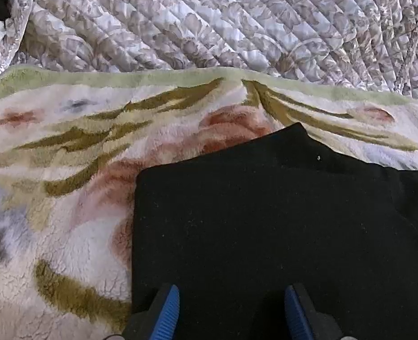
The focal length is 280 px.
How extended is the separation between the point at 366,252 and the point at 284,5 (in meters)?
0.444

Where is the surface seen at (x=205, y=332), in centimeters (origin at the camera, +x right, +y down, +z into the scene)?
(-0.2, 6.8, 10.3)

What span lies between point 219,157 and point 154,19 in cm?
32.9

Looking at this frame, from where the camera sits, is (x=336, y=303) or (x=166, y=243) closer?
(x=336, y=303)

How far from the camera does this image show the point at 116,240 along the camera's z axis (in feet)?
0.501

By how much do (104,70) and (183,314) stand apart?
0.431m

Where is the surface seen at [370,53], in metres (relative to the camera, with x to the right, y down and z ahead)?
(0.325, -0.259, 0.470)

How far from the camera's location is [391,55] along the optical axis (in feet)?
1.527

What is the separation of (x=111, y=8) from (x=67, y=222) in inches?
14.87

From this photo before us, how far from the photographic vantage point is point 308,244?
0.139m

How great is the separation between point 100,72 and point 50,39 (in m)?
0.115

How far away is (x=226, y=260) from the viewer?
131 mm

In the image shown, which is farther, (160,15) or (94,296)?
(160,15)

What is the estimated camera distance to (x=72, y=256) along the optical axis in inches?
5.49

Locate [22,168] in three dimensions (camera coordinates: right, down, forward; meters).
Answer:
(-0.154, -0.008, 0.192)

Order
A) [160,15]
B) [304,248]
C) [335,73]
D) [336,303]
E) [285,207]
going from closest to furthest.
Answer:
[336,303] → [304,248] → [285,207] → [160,15] → [335,73]

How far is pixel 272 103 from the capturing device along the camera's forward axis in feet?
1.087

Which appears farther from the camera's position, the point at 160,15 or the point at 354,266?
the point at 160,15

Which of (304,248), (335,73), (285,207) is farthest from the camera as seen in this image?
(335,73)

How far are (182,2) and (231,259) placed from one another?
0.427m

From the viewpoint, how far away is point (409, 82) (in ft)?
1.647

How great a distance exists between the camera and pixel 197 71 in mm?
407

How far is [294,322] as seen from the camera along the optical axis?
8.9cm
